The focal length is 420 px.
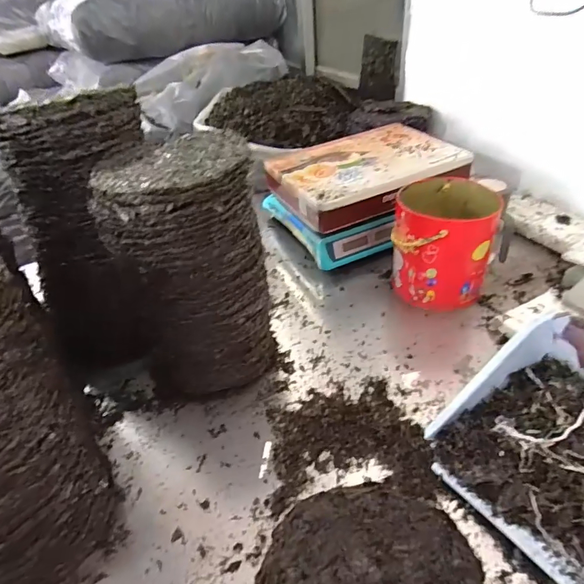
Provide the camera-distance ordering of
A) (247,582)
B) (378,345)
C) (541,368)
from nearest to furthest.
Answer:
(247,582) → (541,368) → (378,345)

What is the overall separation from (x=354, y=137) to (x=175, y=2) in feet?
2.969

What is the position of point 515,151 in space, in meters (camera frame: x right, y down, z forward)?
(0.520, -0.327, 0.976)

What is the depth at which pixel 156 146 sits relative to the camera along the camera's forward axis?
1.875ft

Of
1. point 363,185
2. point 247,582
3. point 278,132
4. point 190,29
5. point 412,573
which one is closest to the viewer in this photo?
point 412,573

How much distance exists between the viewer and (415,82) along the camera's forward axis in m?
1.148

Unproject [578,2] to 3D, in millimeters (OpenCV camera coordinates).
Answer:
(488, -491, 714)

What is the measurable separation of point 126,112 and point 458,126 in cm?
83.6

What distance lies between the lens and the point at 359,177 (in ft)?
2.743

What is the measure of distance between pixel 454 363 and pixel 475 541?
26.2 cm

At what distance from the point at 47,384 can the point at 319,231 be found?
20.71 inches

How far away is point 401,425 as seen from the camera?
0.575 metres

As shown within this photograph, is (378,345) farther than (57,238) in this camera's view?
Yes

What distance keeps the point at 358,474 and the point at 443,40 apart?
40.42 inches

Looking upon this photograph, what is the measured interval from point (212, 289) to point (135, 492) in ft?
0.924

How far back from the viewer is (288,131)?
1.178 metres

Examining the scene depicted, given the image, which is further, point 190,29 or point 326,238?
point 190,29

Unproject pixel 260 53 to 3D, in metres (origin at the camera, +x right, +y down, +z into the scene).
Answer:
(-0.111, -0.835, 1.472)

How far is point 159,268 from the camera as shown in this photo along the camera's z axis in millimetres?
505

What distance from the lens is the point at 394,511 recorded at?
441 millimetres

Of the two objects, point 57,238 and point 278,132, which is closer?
point 57,238

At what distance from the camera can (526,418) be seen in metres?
0.513

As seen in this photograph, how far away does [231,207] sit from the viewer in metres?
0.505
